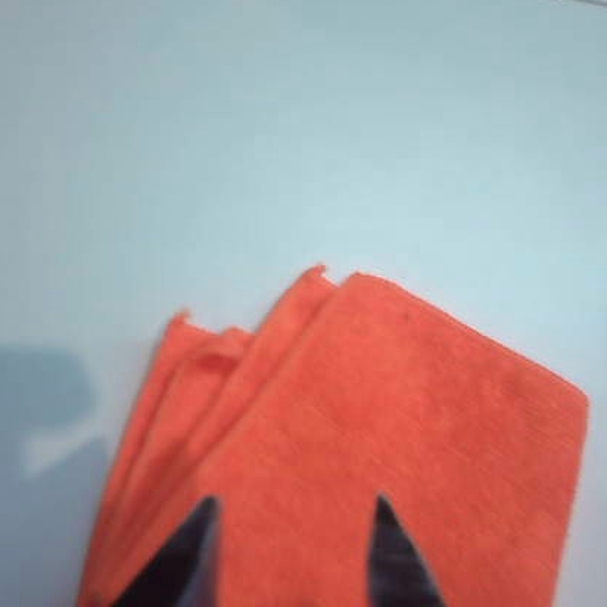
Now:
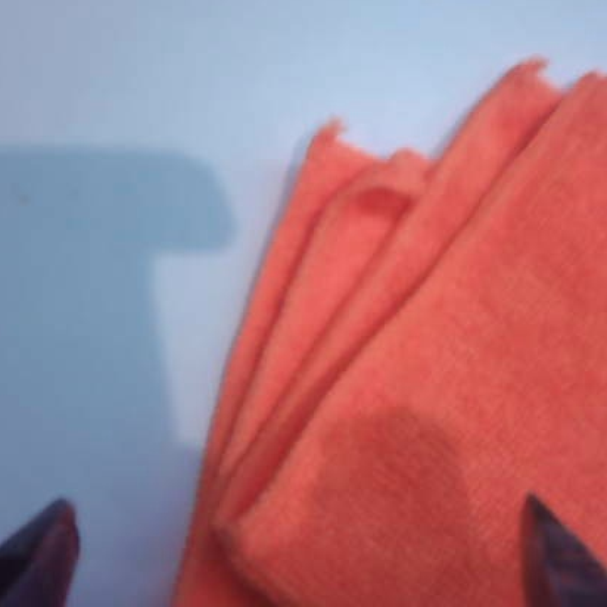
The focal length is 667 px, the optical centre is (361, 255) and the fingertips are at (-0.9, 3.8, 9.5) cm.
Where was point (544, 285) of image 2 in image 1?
[320, 414]
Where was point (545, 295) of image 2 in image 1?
[321, 421]
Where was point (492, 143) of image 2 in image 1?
[290, 321]
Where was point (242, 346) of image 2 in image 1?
[116, 471]
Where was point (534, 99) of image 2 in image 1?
[318, 291]
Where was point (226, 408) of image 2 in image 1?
[104, 516]
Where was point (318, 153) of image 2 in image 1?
[174, 332]
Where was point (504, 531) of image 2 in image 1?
[291, 587]
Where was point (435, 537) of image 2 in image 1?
[244, 593]
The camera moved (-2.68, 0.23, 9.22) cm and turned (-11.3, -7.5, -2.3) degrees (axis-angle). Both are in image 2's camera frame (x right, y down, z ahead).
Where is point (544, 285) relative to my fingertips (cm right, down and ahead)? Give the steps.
In image 1: (320, 414)
Lens distortion: small
Corrected for the turn = (320, 414) rotated by (11.3, 7.5, 2.3) degrees = (404, 279)
Parallax in x = 404 - 544 = -140 px
Pixels from centre = 404 - 361 = 43 px
Depth = (focal length × move right - pixels from centre × move ahead) / parallax = (667 × (-2.68) - 43 × 9.22) / (-140) = (-1787.56 - 396.46) / (-140) = -2184.02 / (-140) = 15.6 cm
Right of the camera = (x - centre x) × depth / focal length = (544 - 361) × 15.6 / 667 = 4.3 cm
Down from the camera = (y - centre y) × depth / focal length = (285 - 255) × 15.6 / 667 = 0.7 cm
From the fingertips = (right, down, depth) - fingertips = (4.3, 0.7, 15.6) - (-0.9, 3.8, 9.5) = (5.2, -3.1, 6.1) cm
Between the fingers? no
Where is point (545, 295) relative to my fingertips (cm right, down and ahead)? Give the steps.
In image 1: (321, 421)
Lens distortion: small
Corrected for the turn = (321, 421) rotated by (11.3, 7.5, 2.3) degrees = (405, 286)
Parallax in x = 405 - 545 = -140 px
Pixels from centre = 405 - 361 = 44 px
Depth = (focal length × move right - pixels from centre × move ahead) / parallax = (667 × (-2.68) - 44 × 9.22) / (-140) = (-1787.56 - 405.68) / (-140) = -2193.24 / (-140) = 15.7 cm
Right of the camera = (x - centre x) × depth / focal length = (545 - 361) × 15.7 / 667 = 4.3 cm
Down from the camera = (y - centre y) × depth / focal length = (295 - 255) × 15.7 / 667 = 0.9 cm
From the fingertips = (right, down, depth) - fingertips = (4.3, 0.9, 15.7) - (-0.9, 3.8, 9.5) = (5.2, -2.9, 6.2) cm
Between the fingers? no
